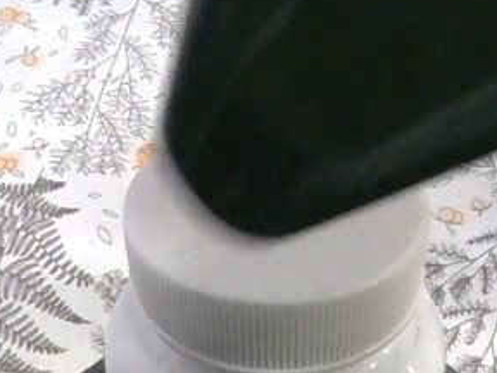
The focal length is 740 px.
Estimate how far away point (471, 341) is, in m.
0.373
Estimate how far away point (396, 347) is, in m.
0.096
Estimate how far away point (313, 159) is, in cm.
5.2
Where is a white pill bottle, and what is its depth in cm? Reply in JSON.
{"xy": [273, 360], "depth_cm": 8.5}
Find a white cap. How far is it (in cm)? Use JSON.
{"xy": [294, 303], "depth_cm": 8.0}
